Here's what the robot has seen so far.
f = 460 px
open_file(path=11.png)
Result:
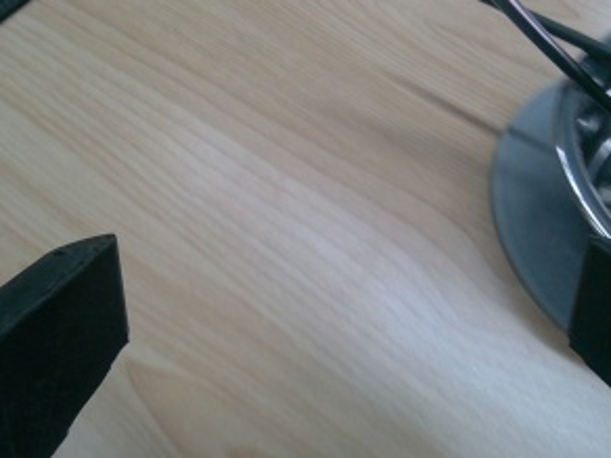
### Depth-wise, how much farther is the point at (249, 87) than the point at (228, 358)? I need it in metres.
Looks like 0.057m.

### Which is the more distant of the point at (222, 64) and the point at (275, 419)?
The point at (222, 64) is the farther one.

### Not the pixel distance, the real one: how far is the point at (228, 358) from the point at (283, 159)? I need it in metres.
Looks like 0.097m.

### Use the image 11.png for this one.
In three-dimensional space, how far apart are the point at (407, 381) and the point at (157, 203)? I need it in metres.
Estimated: 0.138m.

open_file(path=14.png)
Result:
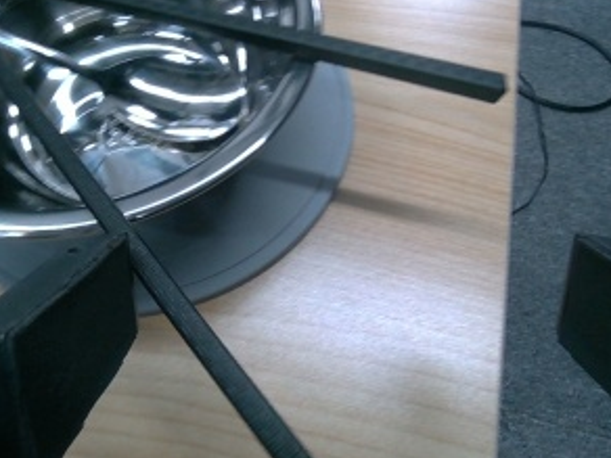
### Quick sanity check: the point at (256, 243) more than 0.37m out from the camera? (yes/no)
no

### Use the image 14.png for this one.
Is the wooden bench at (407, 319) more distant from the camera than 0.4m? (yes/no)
no

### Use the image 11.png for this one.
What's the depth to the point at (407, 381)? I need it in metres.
Looks like 0.178m.

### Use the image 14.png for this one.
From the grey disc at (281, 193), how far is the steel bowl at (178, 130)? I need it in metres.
About 0.043m, straight-line.

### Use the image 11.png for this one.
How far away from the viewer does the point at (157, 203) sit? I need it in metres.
The camera is 0.219m from the point at (157, 203).

